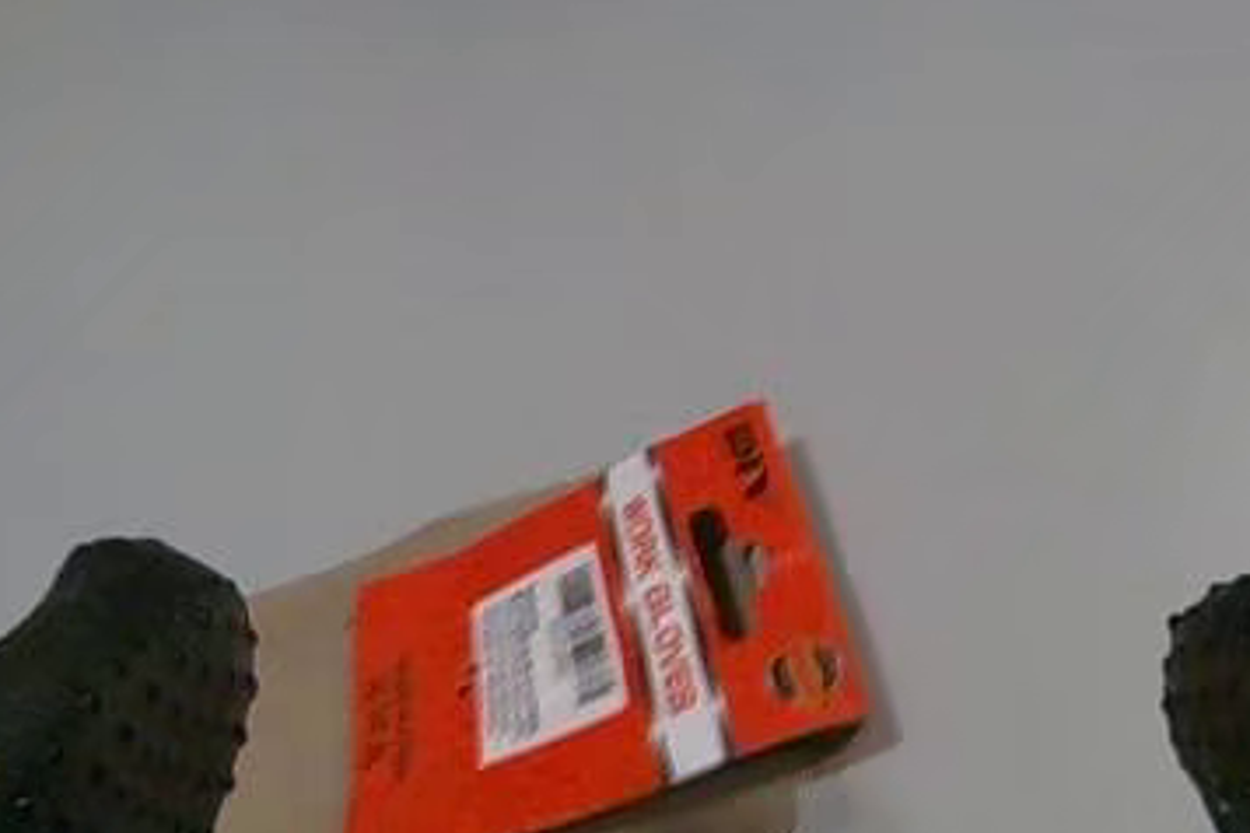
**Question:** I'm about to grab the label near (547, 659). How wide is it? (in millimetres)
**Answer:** 20 mm.

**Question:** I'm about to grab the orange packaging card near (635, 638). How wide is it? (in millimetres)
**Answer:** 70 mm.

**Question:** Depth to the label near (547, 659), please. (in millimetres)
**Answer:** 191 mm.

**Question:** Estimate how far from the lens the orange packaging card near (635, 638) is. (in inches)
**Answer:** 7.4 in.

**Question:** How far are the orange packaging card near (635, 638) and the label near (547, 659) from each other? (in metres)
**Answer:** 0.013 m.

